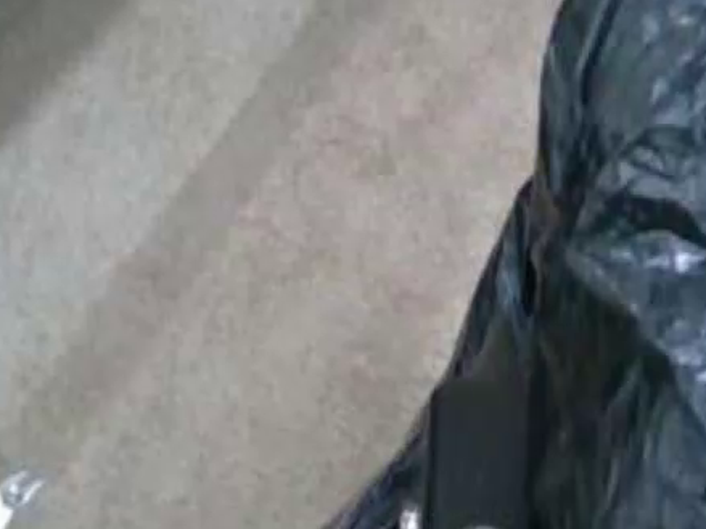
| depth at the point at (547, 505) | 9.8 cm |
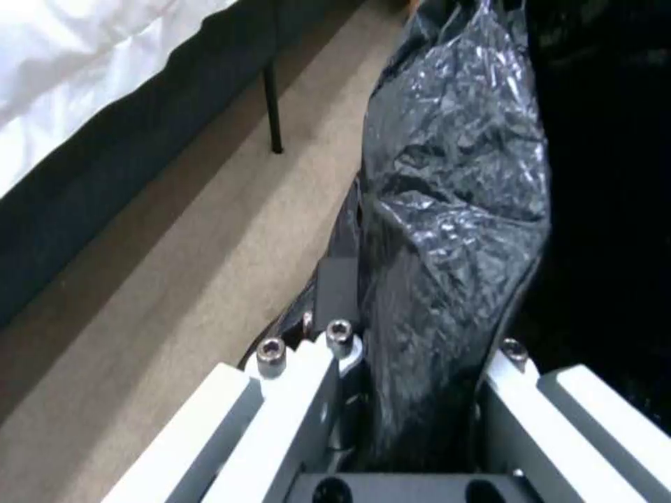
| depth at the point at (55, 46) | 30.6 cm |
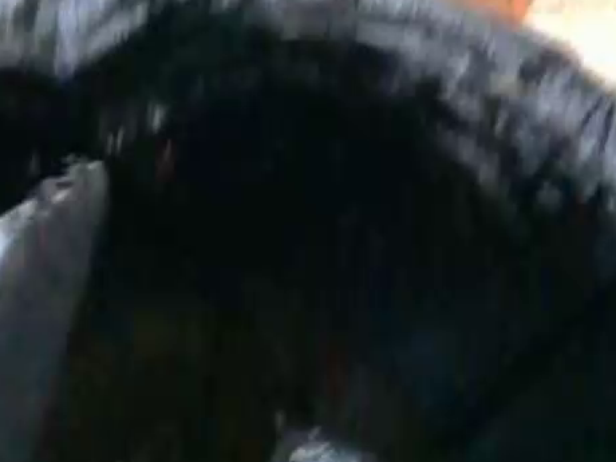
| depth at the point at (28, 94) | 18.1 cm |
